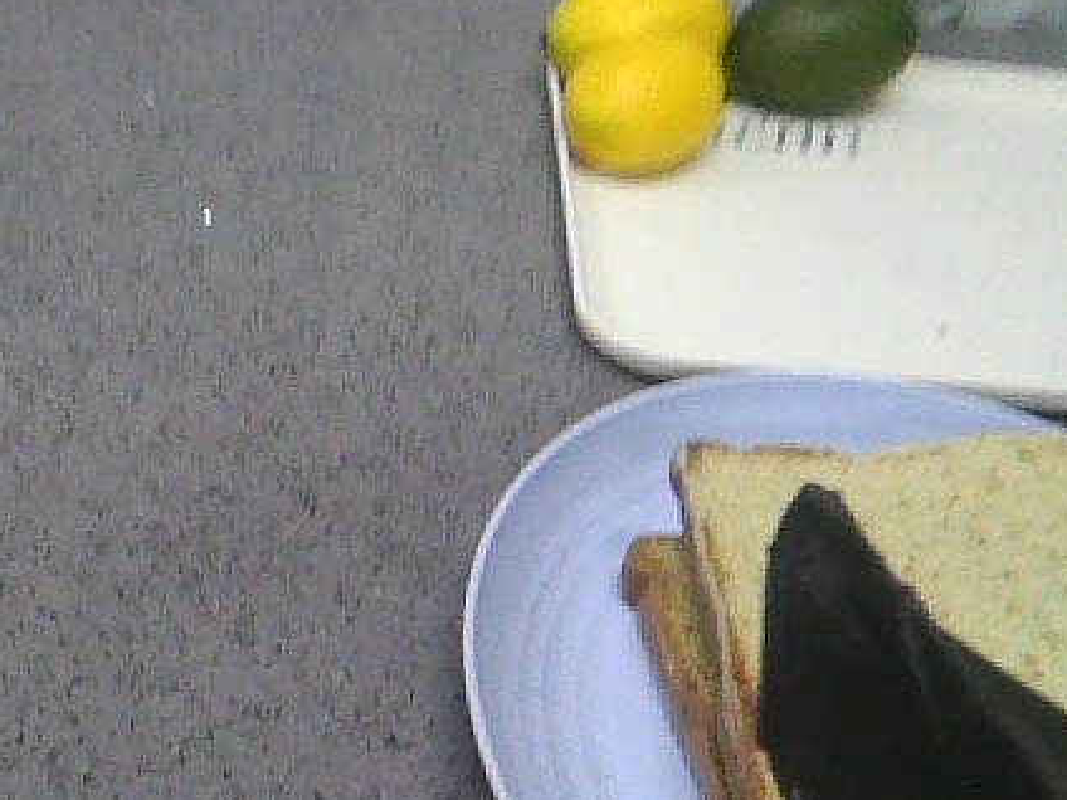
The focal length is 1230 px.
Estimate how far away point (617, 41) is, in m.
0.519
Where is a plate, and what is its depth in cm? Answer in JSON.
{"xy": [585, 766], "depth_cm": 29.1}
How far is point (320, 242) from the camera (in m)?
0.466
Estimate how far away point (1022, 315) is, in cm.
45.5
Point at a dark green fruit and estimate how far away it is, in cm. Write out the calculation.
Position in the image: (831, 33)
Edges: (728, 41), (917, 41)
Apparent size = 917 - 728 = 189 px
True size ≈ 8.1 cm
Depth = focal length * true size / apparent size = 1230 * 8.1 / 189 = 52.7 cm
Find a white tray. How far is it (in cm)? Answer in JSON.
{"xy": [992, 235], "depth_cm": 50.0}
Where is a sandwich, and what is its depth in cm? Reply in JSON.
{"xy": [1043, 549], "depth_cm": 27.8}
